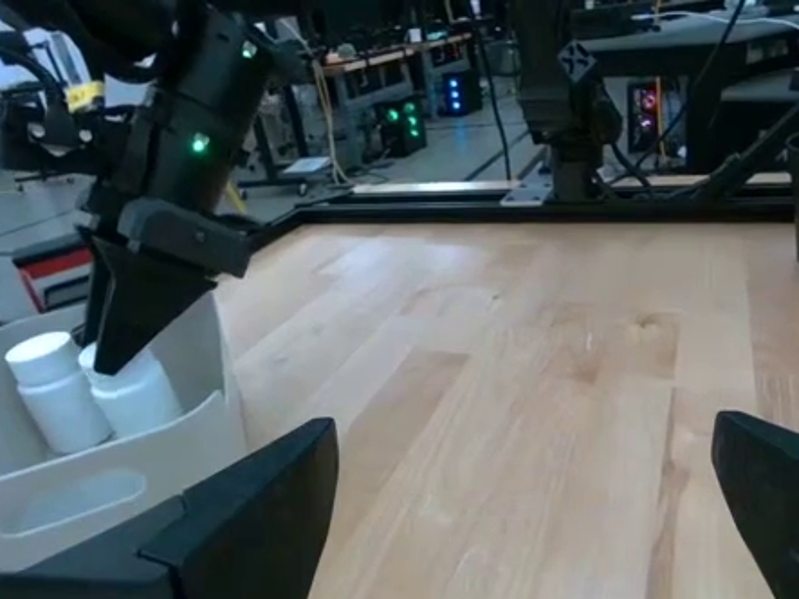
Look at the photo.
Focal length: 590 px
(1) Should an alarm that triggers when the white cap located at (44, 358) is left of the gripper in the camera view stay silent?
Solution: no
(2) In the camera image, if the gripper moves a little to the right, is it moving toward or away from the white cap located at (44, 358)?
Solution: away from
